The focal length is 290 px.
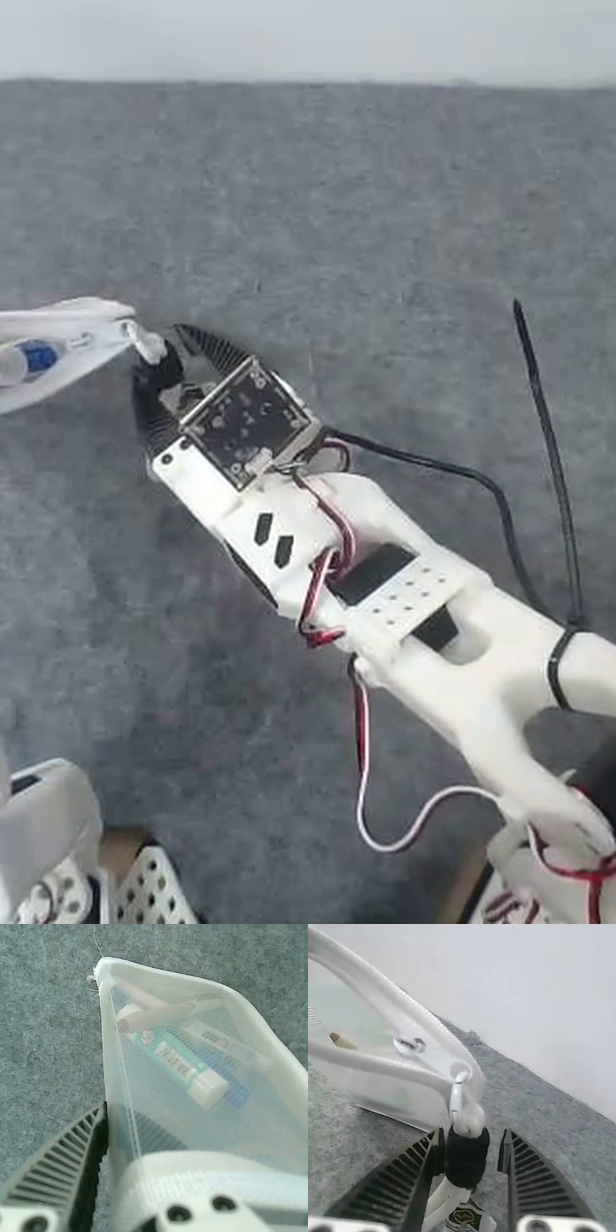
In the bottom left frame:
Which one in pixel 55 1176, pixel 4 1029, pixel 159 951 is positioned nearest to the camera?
pixel 55 1176

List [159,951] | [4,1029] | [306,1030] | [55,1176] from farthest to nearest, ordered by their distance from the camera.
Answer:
[306,1030], [159,951], [4,1029], [55,1176]

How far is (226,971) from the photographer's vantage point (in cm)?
25.8

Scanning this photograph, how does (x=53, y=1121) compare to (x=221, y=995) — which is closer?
(x=53, y=1121)

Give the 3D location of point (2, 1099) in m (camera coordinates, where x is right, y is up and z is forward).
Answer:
(-0.119, -0.017, 0.223)

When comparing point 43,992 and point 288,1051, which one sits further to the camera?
point 288,1051

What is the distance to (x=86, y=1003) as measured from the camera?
0.234m

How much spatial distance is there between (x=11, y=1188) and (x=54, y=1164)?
0.014 meters

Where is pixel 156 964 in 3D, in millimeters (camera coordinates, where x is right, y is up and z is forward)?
(2, 95, 244)

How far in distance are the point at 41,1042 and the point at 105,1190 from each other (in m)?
0.133

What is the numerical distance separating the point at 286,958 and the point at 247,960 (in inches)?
1.52

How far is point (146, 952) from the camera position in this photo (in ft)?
0.796

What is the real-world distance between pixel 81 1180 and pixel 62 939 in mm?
207

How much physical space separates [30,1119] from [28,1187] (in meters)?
0.163

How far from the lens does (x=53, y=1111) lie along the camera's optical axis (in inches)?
9.09

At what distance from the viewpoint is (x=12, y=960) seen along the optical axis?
221mm

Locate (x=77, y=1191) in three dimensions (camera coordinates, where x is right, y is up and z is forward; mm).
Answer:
(-22, -32, 82)

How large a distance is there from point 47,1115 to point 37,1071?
3.6 cm

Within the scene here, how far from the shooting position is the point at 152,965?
243mm

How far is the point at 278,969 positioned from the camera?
0.880 feet

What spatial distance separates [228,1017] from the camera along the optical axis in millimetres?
244

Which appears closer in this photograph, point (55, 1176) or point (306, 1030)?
point (55, 1176)

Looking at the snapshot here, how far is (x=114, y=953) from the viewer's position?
23.7 centimetres
